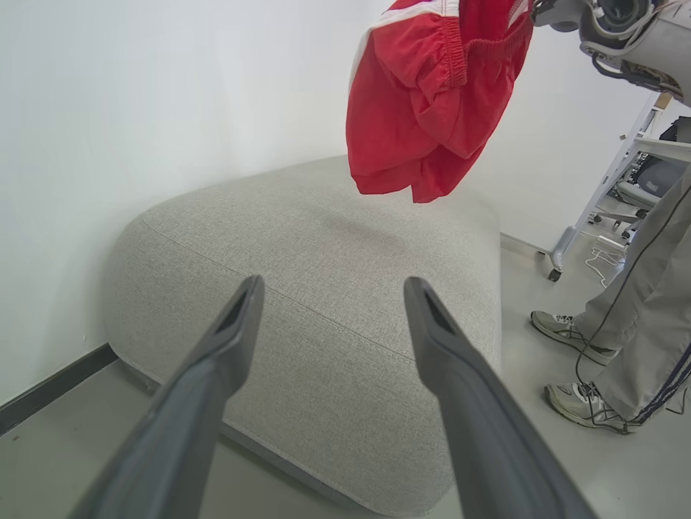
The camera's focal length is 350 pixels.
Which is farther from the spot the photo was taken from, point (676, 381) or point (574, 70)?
That's point (574, 70).

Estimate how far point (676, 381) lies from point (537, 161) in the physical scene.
125.7 centimeters or so.

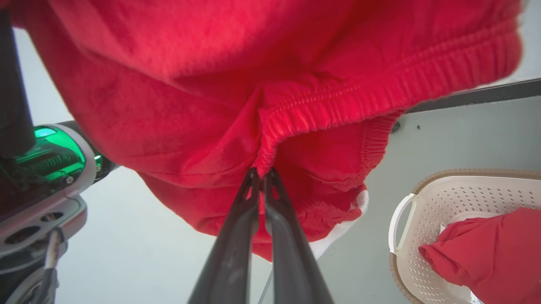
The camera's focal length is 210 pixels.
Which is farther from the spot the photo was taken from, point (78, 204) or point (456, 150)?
That's point (456, 150).

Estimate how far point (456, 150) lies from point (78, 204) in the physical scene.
71.5 centimeters or so.

